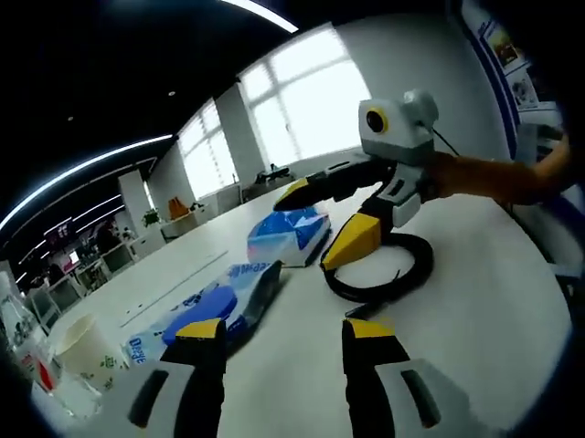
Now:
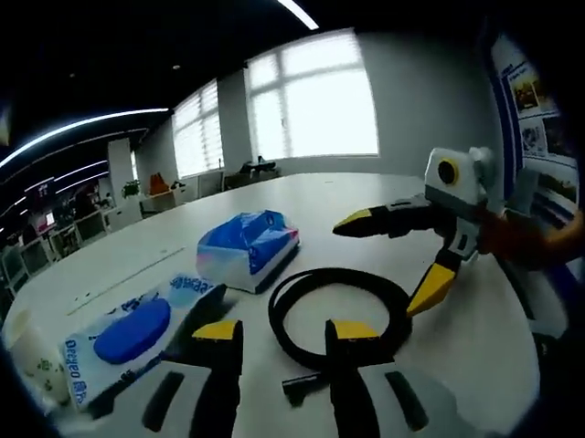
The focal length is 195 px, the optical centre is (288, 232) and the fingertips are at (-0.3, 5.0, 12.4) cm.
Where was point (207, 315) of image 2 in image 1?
[271, 288]
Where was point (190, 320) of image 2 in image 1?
[257, 294]
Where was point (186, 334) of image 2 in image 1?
[257, 304]
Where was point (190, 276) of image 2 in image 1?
[246, 263]
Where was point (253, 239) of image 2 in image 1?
[294, 224]
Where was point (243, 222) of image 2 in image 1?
[284, 211]
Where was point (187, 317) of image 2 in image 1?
[254, 291]
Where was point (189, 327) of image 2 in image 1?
[258, 299]
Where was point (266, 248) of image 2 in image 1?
[306, 230]
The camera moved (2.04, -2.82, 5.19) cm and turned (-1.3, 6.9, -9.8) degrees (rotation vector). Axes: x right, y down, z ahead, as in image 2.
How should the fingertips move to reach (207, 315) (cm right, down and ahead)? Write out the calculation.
Match in image 1: (271, 288)
Lens distortion: too large to triangulate
Depth by eye ≈ 16.5 cm
Right of the camera ≈ -7.8 cm
Down from the camera ≈ 8.1 cm
Offset = (right, down, depth) - fingertips = (-7.8, 8.1, 16.5) - (-0.3, 5.0, 12.4) = (-7.5, 3.1, 4.1) cm
Between the fingers? no
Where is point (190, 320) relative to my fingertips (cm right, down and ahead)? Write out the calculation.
Match in image 1: (257, 294)
Lens distortion: too large to triangulate
Depth by eye ≈ 14.2 cm
Right of the camera ≈ -8.6 cm
Down from the camera ≈ 7.7 cm
Offset = (right, down, depth) - fingertips = (-8.6, 7.7, 14.2) - (-0.3, 5.0, 12.4) = (-8.3, 2.7, 1.8) cm
Between the fingers? no
